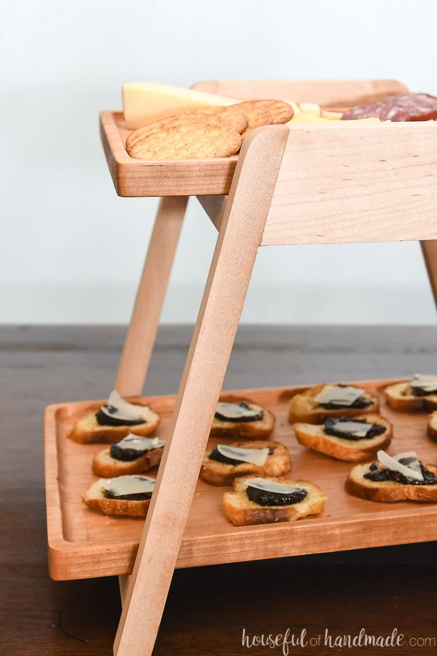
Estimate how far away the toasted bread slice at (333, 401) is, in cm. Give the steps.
Endpoints: (288, 414), (376, 397)
Actual span ≈ 6.2 cm
Span in the image = √((376 - 288)² + (414 - 397)²) = 90 px
Focal length ≈ 1580 px
Depth = focal length × actual span / span in the image = 1580 × 6.2 / 90 = 108.8 cm
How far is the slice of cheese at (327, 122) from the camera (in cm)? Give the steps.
Endpoints: (290, 120), (378, 119)
Actual span ≈ 5.1 cm
Span in the image = √((378 - 290)² + (120 - 119)²) = 88 px
Depth = focal length × actual span / span in the image = 1580 × 5.1 / 88 = 91.6 cm
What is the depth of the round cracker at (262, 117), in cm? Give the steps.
Endpoints: (231, 106), (293, 114)
Actual span ≈ 3.6 cm
Span in the image = √((293 - 231)² + (114 - 106)²) = 63 px
Depth = focal length × actual span / span in the image = 1580 × 3.6 / 63 = 90.3 cm
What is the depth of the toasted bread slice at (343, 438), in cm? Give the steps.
Endpoints: (297, 441), (393, 433)
Actual span ≈ 6.2 cm
Span in the image = √((393 - 297)² + (441 - 433)²) = 96 px
Depth = focal length × actual span / span in the image = 1580 × 6.2 / 96 = 102.0 cm
